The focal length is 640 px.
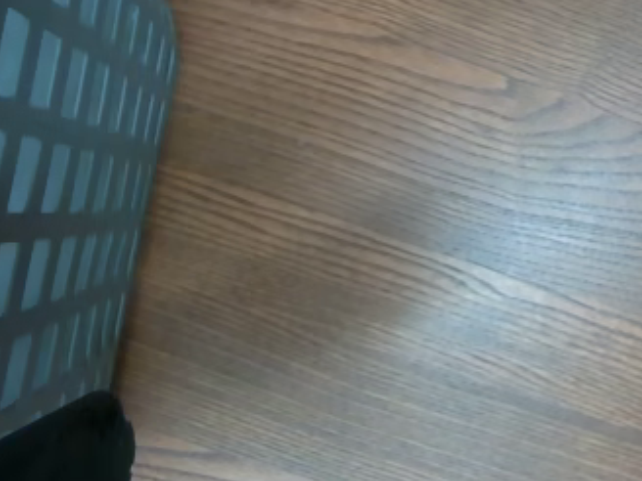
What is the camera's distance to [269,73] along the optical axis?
411mm

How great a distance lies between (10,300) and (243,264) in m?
0.186

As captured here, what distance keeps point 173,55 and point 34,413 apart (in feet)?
0.678

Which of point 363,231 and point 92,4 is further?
point 363,231

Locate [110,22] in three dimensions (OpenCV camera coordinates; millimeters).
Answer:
(-85, -90, 276)

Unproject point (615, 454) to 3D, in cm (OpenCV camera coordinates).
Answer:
(19.0, 14.0, 39.2)

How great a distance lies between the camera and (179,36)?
416 mm

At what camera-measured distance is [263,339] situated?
16.38 inches

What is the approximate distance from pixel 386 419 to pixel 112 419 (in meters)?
0.328

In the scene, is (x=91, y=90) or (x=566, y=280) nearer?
(x=91, y=90)

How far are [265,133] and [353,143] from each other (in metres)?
0.056

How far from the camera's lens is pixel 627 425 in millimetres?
391

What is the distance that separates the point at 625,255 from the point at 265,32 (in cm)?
27.3

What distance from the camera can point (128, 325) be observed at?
426 mm

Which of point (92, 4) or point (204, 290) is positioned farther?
point (204, 290)

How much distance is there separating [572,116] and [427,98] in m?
0.096

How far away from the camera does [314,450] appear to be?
16.31 inches

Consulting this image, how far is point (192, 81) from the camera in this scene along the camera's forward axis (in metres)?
0.417

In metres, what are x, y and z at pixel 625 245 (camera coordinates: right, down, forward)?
(0.198, 0.004, 0.388)

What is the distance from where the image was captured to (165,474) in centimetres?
42.5

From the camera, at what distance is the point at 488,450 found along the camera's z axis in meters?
0.402
